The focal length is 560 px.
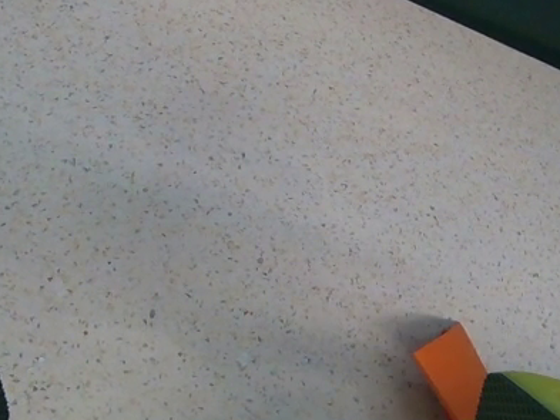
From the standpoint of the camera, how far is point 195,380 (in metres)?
0.33

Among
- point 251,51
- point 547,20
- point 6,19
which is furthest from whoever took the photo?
point 547,20

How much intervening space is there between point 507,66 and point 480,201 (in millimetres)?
202

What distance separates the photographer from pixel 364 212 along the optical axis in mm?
444

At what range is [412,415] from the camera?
1.263 feet

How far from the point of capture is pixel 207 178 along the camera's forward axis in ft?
1.30

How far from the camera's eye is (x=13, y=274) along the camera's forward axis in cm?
31.2

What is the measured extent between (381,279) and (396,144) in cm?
13.3

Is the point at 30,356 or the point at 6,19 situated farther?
the point at 6,19

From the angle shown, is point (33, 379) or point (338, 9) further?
point (338, 9)

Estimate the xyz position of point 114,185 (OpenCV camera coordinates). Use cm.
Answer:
(-11.1, -1.6, 36.3)

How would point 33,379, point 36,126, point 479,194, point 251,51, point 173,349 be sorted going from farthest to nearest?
point 479,194 → point 251,51 → point 36,126 → point 173,349 → point 33,379

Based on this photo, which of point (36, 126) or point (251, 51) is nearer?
point (36, 126)

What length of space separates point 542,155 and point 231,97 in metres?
0.33

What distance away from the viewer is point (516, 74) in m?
0.62

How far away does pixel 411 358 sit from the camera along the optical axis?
40.4 centimetres

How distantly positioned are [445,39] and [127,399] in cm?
48.1

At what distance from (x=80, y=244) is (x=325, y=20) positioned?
323 millimetres

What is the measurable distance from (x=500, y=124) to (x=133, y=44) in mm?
368

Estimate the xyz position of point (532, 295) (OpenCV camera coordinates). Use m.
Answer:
(0.209, 0.071, 0.482)

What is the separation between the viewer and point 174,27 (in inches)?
17.54

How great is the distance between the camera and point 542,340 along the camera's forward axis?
0.47m

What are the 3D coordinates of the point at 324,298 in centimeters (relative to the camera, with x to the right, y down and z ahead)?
(3.0, 6.2, 39.4)
